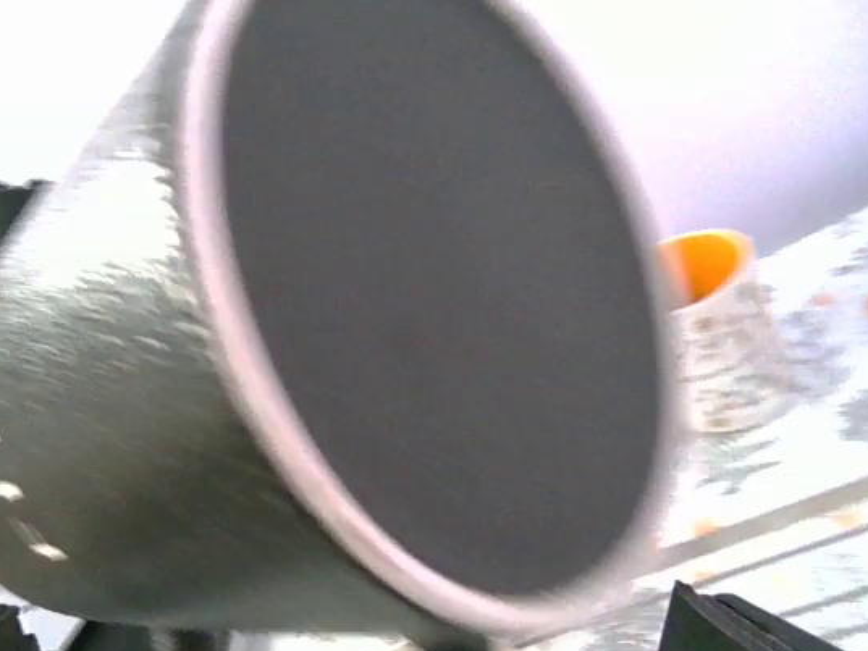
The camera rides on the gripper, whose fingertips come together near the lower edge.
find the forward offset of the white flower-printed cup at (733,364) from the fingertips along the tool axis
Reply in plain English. Still 348 mm.
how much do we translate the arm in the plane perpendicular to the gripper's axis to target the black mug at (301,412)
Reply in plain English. About 5 mm left and 46 mm up.
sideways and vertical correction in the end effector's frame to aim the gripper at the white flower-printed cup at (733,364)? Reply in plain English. You'd move 238 mm right and 103 mm down.
